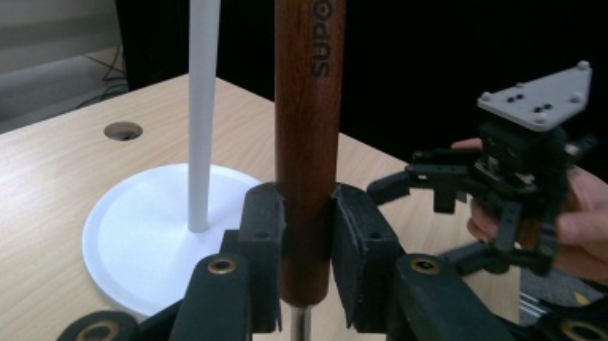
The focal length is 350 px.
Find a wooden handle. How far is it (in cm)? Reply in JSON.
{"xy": [310, 19], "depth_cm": 8.0}
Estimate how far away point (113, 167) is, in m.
0.412
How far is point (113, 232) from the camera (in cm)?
32.5
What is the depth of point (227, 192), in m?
0.395
